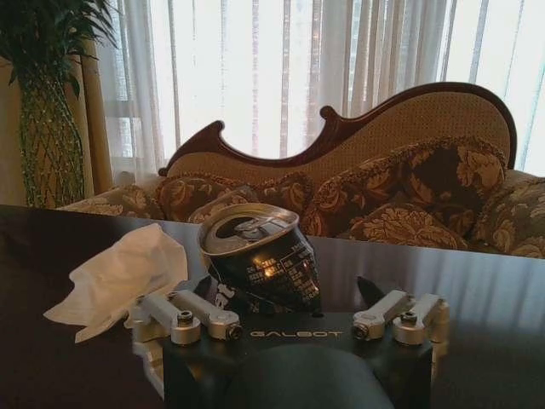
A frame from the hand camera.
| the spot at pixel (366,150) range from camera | 1.5 m |
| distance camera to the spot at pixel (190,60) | 2.3 m |
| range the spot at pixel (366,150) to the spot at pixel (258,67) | 1.1 m |
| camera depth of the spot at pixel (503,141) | 1.4 m |
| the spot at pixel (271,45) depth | 2.1 m |
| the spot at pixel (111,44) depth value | 2.4 m |
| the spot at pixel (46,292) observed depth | 0.3 m |
